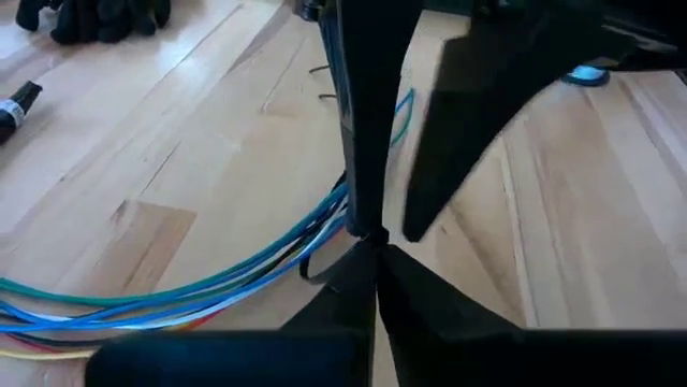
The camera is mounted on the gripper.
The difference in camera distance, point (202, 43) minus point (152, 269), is 7 inches.
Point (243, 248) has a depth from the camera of 8 inches.
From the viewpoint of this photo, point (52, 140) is 10 inches away.
